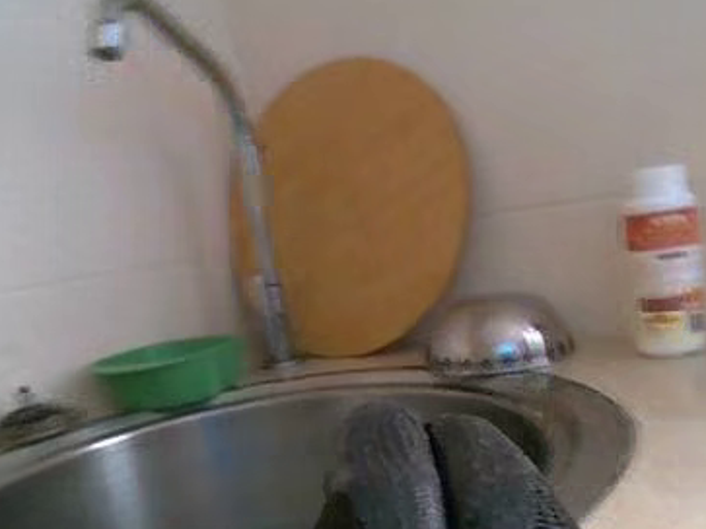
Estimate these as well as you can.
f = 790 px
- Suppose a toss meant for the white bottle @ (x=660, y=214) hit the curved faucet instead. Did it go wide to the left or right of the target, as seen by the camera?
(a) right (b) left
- b
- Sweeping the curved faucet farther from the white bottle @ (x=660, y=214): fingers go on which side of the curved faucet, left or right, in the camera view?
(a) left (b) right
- b
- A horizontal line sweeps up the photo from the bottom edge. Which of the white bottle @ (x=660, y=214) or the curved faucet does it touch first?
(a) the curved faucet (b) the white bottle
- b
